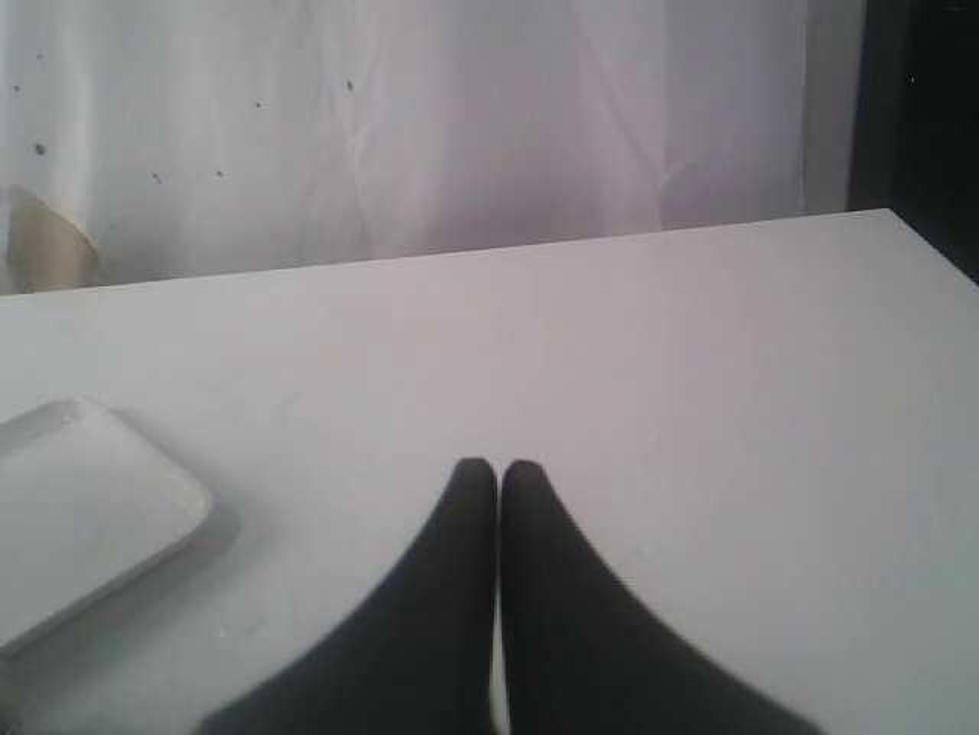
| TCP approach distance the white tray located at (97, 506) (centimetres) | 29.4 |
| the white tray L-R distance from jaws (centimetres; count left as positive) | 23.2 |
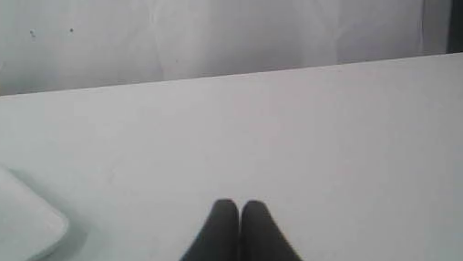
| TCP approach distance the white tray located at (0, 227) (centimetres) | 29.3 |
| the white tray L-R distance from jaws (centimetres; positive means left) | 23.2 |
